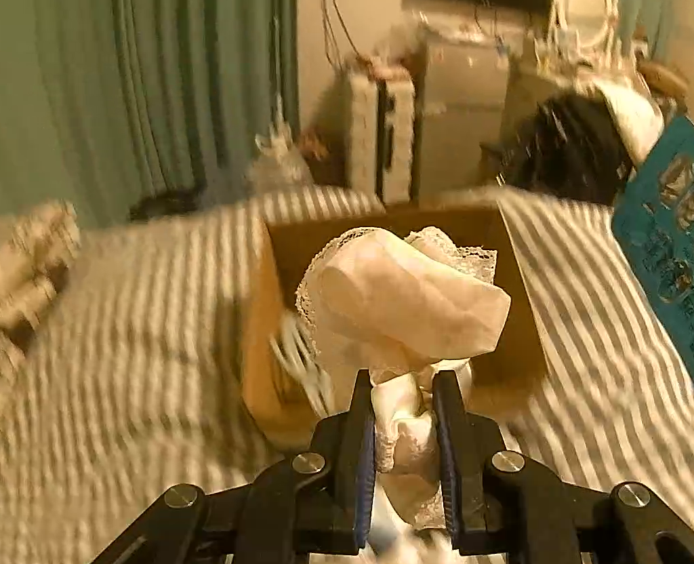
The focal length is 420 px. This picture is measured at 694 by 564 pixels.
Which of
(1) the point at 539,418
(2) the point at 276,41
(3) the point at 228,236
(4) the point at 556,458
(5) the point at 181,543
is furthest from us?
(2) the point at 276,41

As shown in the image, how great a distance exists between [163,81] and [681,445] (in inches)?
90.27

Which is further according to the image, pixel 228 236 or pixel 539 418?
pixel 228 236

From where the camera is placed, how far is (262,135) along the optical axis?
2087 millimetres

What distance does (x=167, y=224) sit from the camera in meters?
0.588

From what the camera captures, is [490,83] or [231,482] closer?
[231,482]

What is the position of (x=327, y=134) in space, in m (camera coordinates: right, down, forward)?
(-0.113, -0.736, 2.005)

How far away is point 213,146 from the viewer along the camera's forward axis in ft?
6.795

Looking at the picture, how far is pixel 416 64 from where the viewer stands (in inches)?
64.42

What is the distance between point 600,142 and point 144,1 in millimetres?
2074

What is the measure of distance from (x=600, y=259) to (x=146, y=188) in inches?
87.77

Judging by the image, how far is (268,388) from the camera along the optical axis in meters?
0.322

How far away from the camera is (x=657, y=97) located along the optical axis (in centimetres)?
162.3

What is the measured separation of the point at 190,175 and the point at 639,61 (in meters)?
2.709

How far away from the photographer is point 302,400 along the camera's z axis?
35.3 centimetres

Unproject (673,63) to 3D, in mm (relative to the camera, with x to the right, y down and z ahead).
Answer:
(1965, -1379, 1715)

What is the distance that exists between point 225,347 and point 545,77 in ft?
6.215

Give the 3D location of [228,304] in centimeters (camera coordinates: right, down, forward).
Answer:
(-12.4, 2.4, 42.2)

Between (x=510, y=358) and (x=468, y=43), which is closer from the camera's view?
(x=510, y=358)

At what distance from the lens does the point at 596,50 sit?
1736mm

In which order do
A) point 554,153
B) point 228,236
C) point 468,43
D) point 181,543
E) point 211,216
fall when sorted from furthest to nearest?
point 468,43, point 554,153, point 211,216, point 228,236, point 181,543

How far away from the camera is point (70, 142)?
4.187 ft

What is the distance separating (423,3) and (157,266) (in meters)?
1.919
